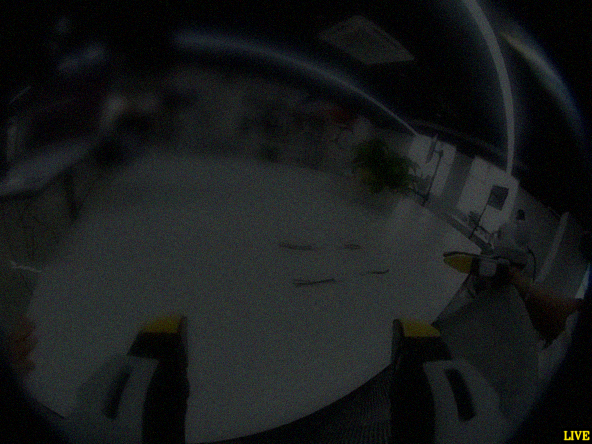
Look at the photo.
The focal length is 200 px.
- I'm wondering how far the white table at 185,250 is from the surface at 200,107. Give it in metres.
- I'd say 2.801 metres.
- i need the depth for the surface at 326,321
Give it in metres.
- Looks like 0.242 metres.
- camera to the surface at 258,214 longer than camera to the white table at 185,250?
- Yep
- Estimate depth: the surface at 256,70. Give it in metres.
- The depth is 4.102 metres.
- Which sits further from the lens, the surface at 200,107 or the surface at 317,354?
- That would be the surface at 200,107.
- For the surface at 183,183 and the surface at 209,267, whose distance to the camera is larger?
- The surface at 183,183 is the farther one.
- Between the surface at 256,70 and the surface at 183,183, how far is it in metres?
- It's about 5.672 metres.
